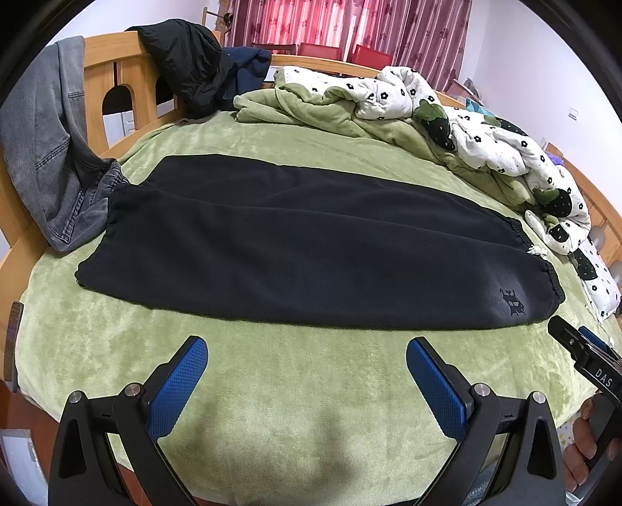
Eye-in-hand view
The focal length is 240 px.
Depth estimate for the surface at x=205, y=430, please.
1. 16.5 centimeters
2. 28.1 centimeters
3. 5.8 centimeters
4. 9.8 centimeters
1. 16.5 centimeters
What's the range from the camera to the surface at x=413, y=439?
1. 18.1 centimeters
2. 10.1 centimeters
1. 18.1 centimeters
need distance the surface at x=205, y=430 to the surface at x=201, y=222
1. 16.1 centimeters
2. 26.1 centimeters
3. 42.3 centimeters
2. 26.1 centimeters
Check whether the surface at x=163, y=333 lies at a greater depth than the surface at x=378, y=268.
1. No
2. Yes
1. No
What's the distance from my viewpoint to the surface at x=135, y=391?
1. 3.4 centimeters
2. 6.2 centimeters
2. 6.2 centimeters
Determine whether the surface at x=201, y=222 is positioned at a distance of less than 80 centimeters from the camera.
1. No
2. Yes
2. Yes
